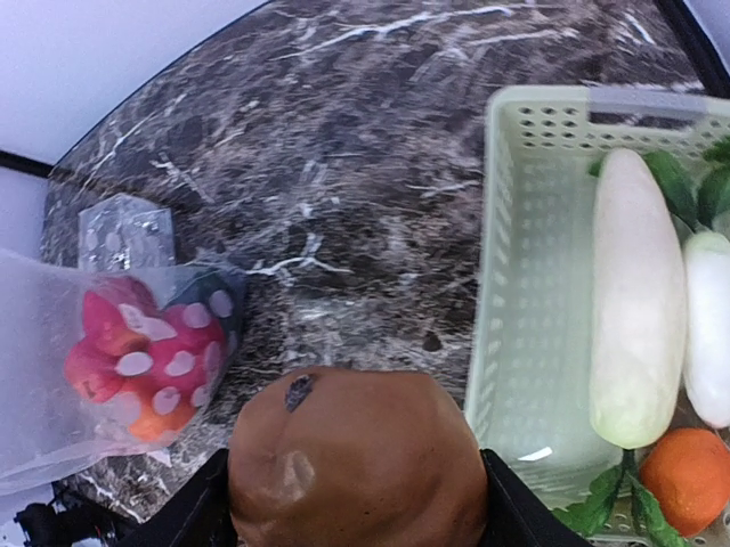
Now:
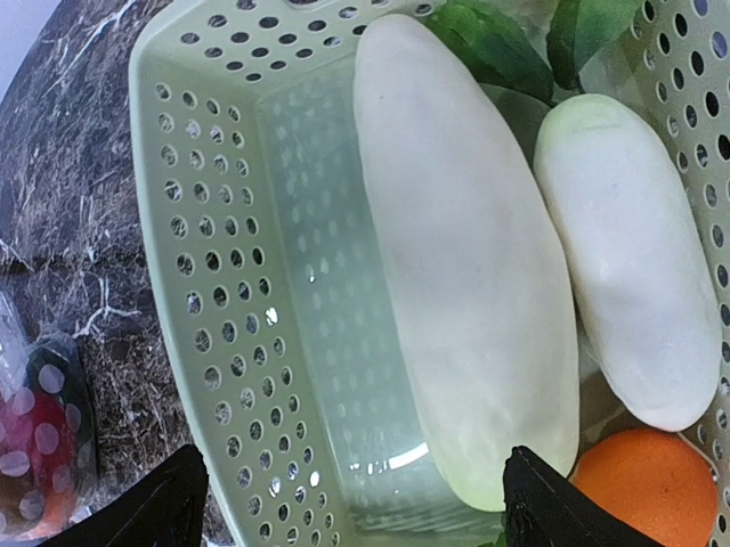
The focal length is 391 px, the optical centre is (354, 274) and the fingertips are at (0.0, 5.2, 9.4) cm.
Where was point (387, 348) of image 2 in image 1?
[560, 325]
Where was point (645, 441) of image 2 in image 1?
[699, 434]
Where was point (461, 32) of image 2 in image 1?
[660, 174]
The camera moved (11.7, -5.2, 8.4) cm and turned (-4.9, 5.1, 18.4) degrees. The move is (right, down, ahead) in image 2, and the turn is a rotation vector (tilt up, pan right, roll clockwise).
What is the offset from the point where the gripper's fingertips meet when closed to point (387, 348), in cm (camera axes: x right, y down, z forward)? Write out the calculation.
Match in image 1: (560, 325)
Lens distortion: too large to triangulate
Depth by eye ≈ 18.5 cm
Right of the camera = (x - centre x) · depth / focal length = (387 - 354) · 18.5 / 391 = 1.6 cm
Down from the camera = (y - centre y) · depth / focal length = (348 - 274) · 18.5 / 391 = 3.5 cm
Offset = (right, down, depth) - fingertips = (1.6, 3.5, 18.5) - (0.0, 5.2, 9.4) = (1.6, -1.7, 9.1) cm
Between the fingers? no
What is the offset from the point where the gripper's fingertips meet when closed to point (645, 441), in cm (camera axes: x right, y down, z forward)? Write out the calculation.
Match in image 1: (699, 434)
Lens distortion: too large to triangulate
Depth by eye ≈ 10.8 cm
Right of the camera ≈ 10.8 cm
Down from the camera ≈ 6.2 cm
Offset = (right, down, depth) - fingertips = (10.8, 6.2, 10.8) - (0.0, 5.2, 9.4) = (10.8, 1.0, 1.4) cm
Between the fingers? no
